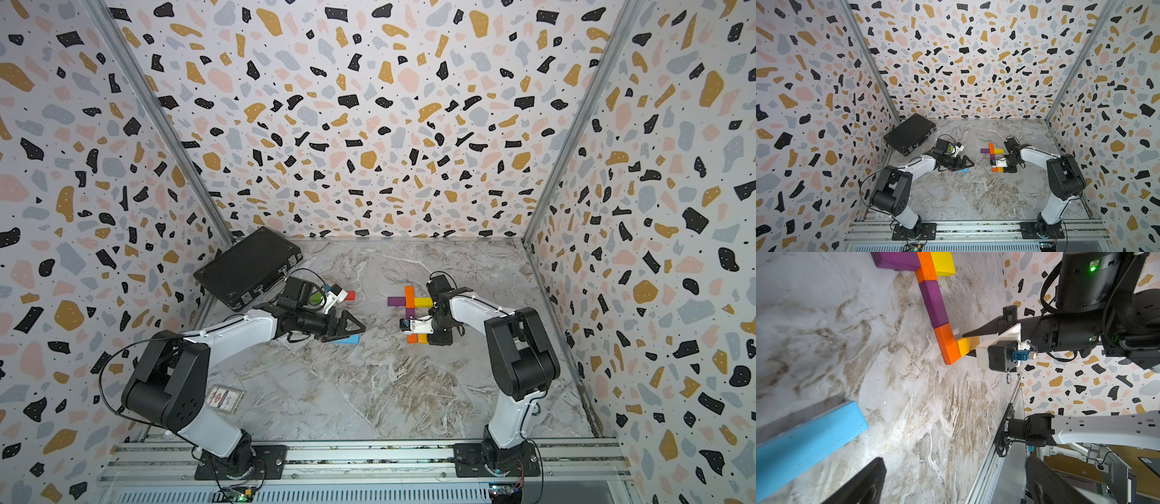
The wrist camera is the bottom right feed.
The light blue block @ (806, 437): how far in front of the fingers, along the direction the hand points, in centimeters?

Counting only the direction the gripper points, the light blue block @ (806, 437) is ahead of the jaw tips by 1.3cm.

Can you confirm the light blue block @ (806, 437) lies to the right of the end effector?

Nope.

